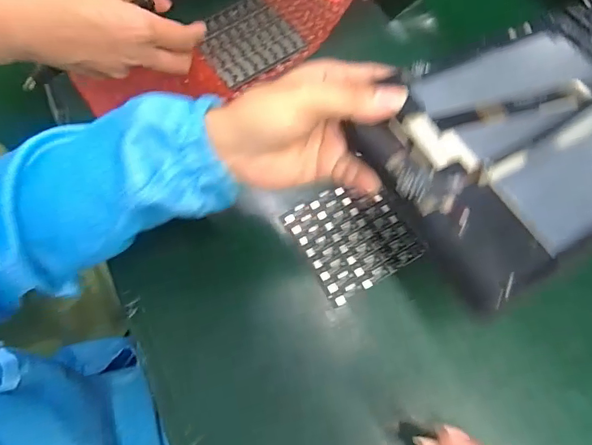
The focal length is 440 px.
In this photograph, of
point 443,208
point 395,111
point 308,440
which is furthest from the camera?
point 308,440

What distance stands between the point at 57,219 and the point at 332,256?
0.629 feet

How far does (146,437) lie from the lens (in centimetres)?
42.5

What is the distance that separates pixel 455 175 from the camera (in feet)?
0.740

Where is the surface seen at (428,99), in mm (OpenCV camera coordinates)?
(83, -76, 258)

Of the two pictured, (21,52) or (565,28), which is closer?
(565,28)

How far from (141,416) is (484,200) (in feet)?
1.259

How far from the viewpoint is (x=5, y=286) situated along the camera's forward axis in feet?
1.030

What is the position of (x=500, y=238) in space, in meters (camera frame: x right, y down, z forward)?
(0.103, 0.008, 0.206)

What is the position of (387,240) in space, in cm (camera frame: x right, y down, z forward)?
(7.9, 1.5, 35.7)

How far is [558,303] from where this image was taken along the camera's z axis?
0.309 m

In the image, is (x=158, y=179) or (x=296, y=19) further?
(x=296, y=19)

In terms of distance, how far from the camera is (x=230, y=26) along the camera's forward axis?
476 mm

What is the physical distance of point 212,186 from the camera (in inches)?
11.19

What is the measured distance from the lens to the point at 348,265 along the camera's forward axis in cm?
35.5

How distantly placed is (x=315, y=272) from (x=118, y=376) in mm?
255

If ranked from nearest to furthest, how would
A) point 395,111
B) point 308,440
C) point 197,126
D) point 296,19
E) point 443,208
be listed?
point 443,208
point 395,111
point 197,126
point 308,440
point 296,19

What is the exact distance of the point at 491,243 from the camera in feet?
0.671

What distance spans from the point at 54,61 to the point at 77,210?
0.372 feet

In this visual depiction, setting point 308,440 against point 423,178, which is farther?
point 308,440

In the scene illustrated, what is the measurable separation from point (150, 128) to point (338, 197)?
0.170m

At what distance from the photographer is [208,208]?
29.9 cm

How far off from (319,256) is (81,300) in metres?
0.417
